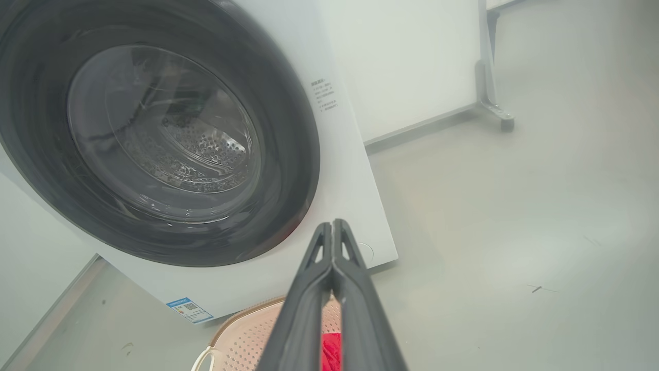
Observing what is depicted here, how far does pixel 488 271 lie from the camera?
53.6cm

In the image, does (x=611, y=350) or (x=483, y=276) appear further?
(x=483, y=276)

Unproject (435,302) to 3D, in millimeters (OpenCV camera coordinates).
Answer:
(230, 211, 549)

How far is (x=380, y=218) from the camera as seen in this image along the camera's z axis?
0.56 meters

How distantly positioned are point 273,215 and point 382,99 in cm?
80.1

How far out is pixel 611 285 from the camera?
1.286 ft

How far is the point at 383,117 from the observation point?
110.7 centimetres

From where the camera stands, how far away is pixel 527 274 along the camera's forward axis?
48.5 centimetres

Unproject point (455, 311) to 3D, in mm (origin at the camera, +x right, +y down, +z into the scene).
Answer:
(257, 215, 513)

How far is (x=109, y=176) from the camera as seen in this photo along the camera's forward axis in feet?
1.44

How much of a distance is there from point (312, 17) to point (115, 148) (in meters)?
0.38

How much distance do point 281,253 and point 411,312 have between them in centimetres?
32.2

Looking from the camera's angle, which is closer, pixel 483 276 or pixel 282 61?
pixel 282 61

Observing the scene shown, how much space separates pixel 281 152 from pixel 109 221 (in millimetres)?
335

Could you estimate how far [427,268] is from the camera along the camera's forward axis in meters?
0.63

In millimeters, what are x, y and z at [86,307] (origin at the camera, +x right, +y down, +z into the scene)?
(-1089, 459, 1099)

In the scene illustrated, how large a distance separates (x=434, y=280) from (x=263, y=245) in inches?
15.61

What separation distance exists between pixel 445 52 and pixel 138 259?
3.913 ft

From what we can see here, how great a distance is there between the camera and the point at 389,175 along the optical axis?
40.18 inches

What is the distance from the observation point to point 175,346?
0.73 m

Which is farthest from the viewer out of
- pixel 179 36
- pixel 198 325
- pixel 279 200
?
pixel 198 325

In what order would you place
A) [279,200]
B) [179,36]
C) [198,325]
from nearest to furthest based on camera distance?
1. [179,36]
2. [279,200]
3. [198,325]
